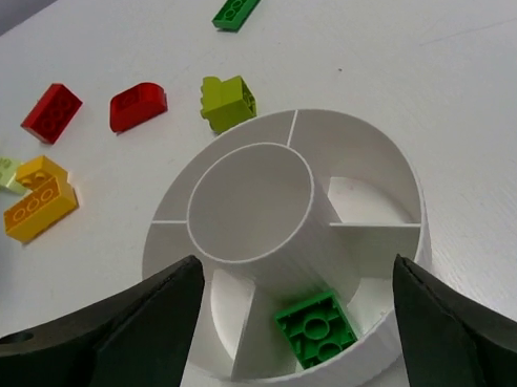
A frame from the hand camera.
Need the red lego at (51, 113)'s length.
6.6 cm
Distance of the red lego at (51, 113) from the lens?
46.2 cm
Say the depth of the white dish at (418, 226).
17.7 cm
